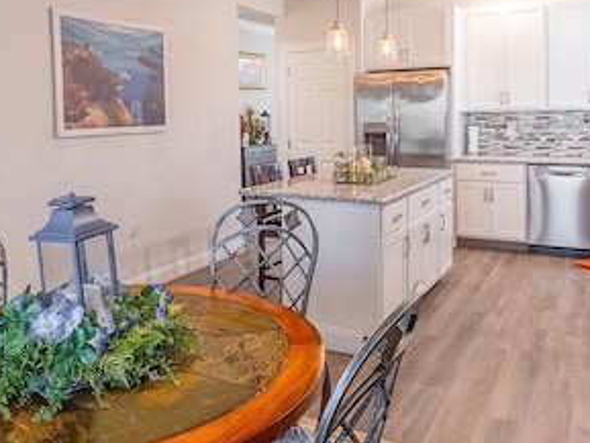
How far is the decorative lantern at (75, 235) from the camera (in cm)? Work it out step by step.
Endpoints: (81, 194), (81, 301)
Physical size ≈ 23.8 cm
Size in pixels = 301 − 194 = 107 px
Focal length ≈ 580 px
Distance from the camera = focal length × physical size / size in pixels = 580 × 23.8 / 107 = 129.0 cm
